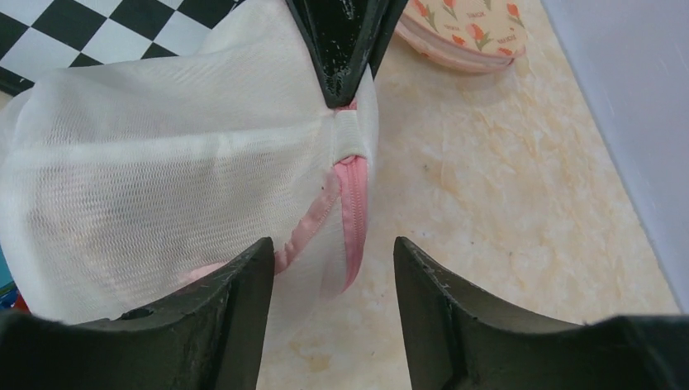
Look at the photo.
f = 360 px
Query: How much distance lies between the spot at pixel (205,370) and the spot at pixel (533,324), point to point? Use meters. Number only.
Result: 0.064
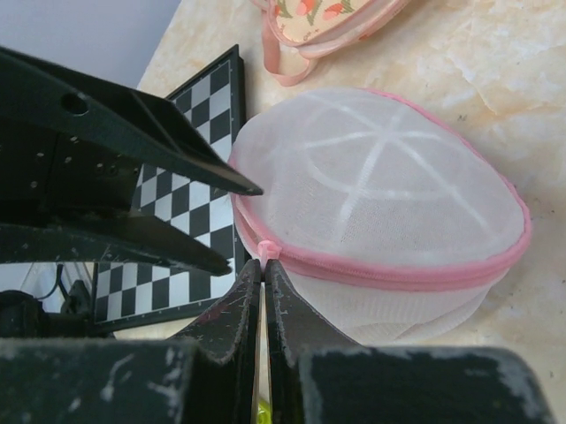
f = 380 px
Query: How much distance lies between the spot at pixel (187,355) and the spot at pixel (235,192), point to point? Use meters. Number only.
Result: 0.136
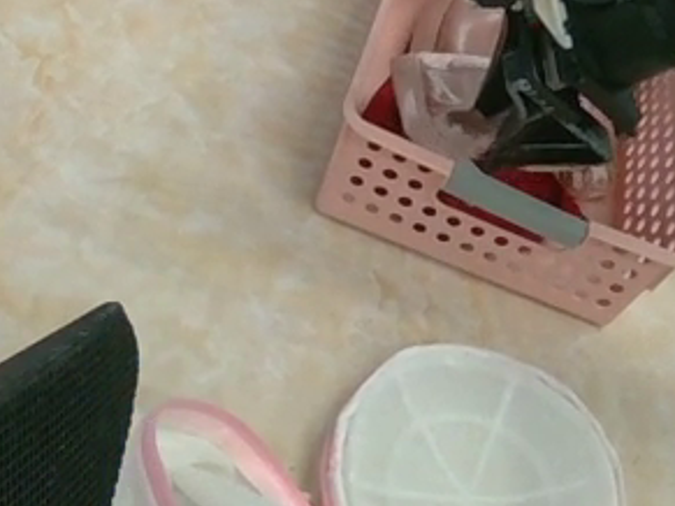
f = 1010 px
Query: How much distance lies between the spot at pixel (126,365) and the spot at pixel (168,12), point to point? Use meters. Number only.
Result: 0.541
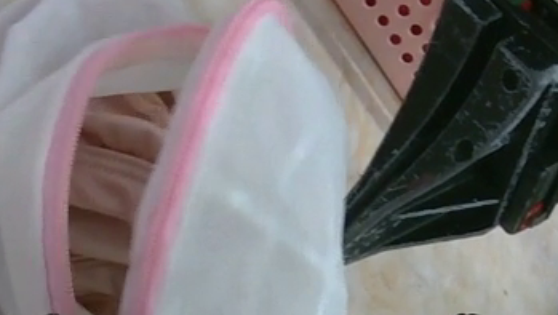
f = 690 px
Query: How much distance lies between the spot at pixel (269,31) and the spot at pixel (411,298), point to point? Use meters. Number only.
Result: 0.287
